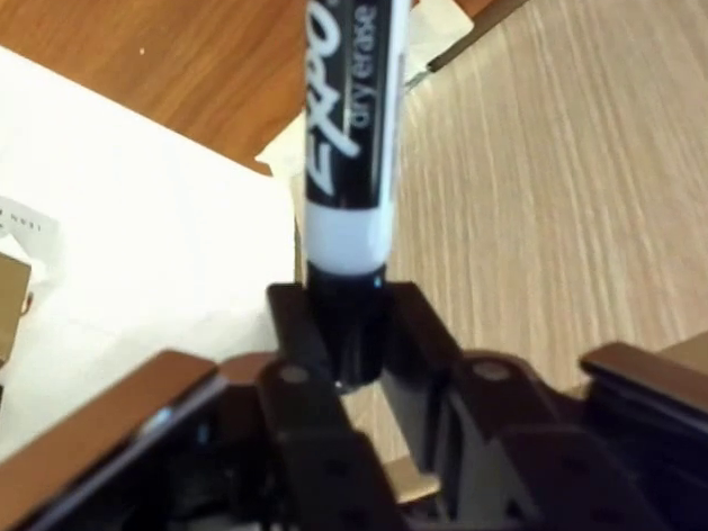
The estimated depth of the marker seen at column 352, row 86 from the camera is 5.3 inches.
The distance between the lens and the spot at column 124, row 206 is 57.8 inches.
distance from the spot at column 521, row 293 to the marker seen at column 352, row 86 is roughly 5.6 inches
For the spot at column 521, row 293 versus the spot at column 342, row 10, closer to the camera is the spot at column 342, row 10.
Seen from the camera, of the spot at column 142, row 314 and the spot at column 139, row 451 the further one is the spot at column 142, row 314.
